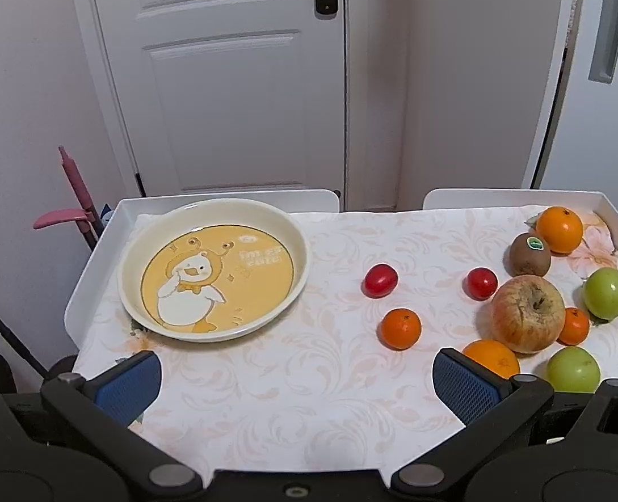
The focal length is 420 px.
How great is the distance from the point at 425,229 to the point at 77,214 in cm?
53.5

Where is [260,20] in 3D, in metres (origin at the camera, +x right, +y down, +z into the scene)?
(-0.141, -0.686, 1.116)

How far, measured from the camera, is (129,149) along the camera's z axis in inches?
54.93

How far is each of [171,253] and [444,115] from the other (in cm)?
73.7

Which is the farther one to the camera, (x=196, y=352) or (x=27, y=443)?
(x=196, y=352)

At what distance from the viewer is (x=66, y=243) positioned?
1082 mm

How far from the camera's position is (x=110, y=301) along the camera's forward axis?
1.341 feet

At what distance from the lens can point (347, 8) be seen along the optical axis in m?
1.091

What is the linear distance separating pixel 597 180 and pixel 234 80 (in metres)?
1.069

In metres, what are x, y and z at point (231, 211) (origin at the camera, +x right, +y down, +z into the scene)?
(-0.091, -0.046, 0.489)

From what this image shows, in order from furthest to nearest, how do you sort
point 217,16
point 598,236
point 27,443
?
1. point 217,16
2. point 598,236
3. point 27,443

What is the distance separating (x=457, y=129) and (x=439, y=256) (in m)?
0.504

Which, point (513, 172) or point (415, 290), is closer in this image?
point (415, 290)

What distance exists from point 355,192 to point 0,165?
3.865 feet

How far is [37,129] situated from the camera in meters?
0.913

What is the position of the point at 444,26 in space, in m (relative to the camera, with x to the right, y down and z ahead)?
(0.309, -0.508, 0.828)

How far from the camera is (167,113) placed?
1.314 m

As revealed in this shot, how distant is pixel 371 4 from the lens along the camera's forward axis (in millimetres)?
1082

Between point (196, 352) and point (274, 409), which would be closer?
point (274, 409)

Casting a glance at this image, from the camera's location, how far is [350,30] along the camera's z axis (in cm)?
114.1

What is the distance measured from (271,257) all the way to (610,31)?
543 mm

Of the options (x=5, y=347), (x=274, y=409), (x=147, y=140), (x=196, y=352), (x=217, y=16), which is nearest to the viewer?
(x=274, y=409)

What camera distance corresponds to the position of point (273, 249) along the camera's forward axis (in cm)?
46.6
